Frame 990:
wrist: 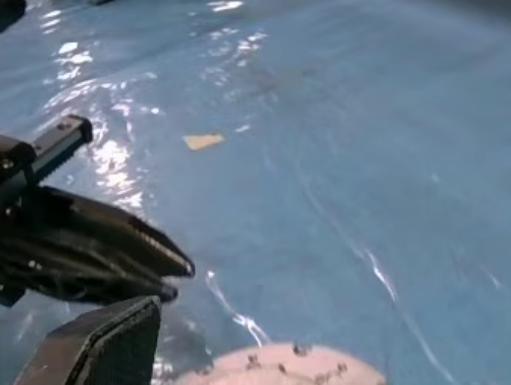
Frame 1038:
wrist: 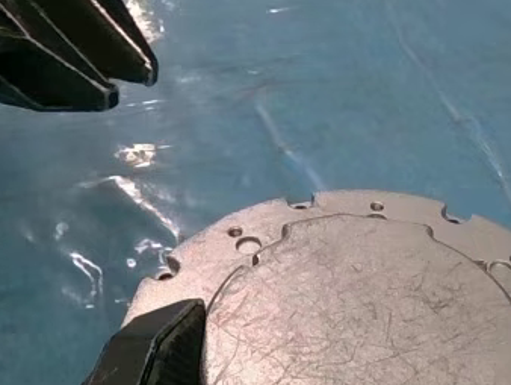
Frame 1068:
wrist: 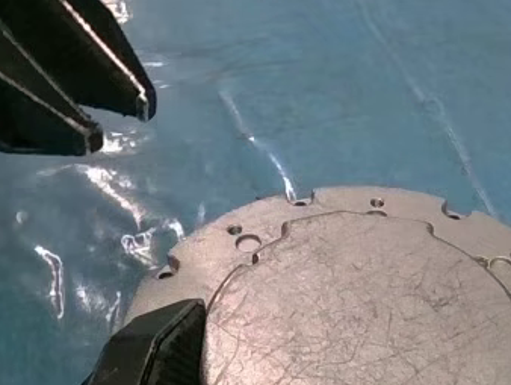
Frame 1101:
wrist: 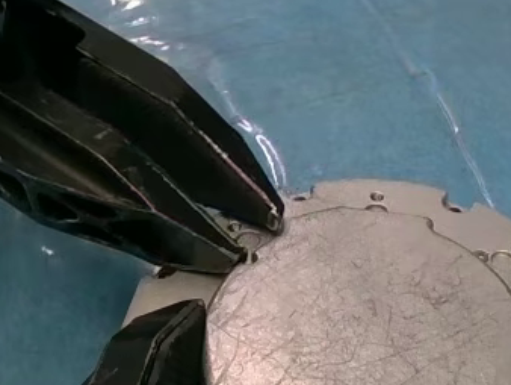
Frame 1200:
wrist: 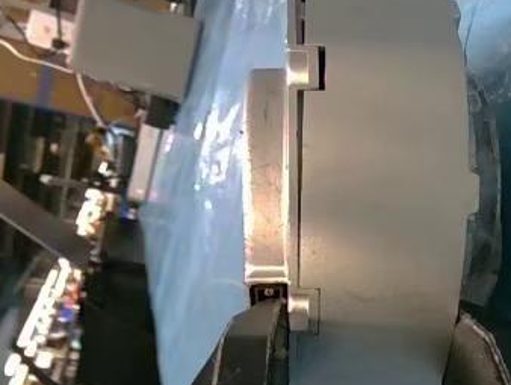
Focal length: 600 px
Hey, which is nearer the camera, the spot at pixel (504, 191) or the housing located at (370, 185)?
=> The housing located at (370, 185)
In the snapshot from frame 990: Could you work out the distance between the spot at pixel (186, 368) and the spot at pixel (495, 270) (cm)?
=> 13.8 centimetres
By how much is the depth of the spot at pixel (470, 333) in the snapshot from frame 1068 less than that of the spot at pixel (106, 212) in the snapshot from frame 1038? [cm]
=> 8.9 centimetres
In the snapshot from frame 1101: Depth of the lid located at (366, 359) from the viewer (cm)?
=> 8.7 centimetres
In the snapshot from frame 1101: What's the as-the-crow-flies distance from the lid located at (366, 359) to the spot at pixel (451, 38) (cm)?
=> 16.2 centimetres
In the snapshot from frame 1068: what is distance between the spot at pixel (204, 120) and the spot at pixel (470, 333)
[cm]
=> 13.4 centimetres
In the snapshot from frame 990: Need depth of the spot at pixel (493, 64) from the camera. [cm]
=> 42.3 centimetres
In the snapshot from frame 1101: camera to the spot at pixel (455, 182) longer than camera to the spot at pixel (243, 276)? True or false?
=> True
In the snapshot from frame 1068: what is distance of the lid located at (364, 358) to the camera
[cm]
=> 8.9 centimetres
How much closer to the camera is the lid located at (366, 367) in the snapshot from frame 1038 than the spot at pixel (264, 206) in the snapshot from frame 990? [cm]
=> 25.6 centimetres
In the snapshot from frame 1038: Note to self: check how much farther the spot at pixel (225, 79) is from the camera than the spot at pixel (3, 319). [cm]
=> 8.5 centimetres
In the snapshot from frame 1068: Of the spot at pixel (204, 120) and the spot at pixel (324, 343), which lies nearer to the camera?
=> The spot at pixel (324, 343)
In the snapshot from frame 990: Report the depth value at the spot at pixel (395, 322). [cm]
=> 23.9 centimetres
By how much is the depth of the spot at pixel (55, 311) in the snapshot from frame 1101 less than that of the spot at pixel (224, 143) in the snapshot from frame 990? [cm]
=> 27.8 centimetres
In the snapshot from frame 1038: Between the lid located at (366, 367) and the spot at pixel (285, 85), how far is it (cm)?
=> 16.1 centimetres
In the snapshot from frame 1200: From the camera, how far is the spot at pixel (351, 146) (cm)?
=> 8.5 centimetres
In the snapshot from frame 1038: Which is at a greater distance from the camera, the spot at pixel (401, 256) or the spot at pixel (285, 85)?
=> The spot at pixel (285, 85)
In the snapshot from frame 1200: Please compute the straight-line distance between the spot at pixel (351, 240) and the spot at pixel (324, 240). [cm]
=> 0.4 centimetres
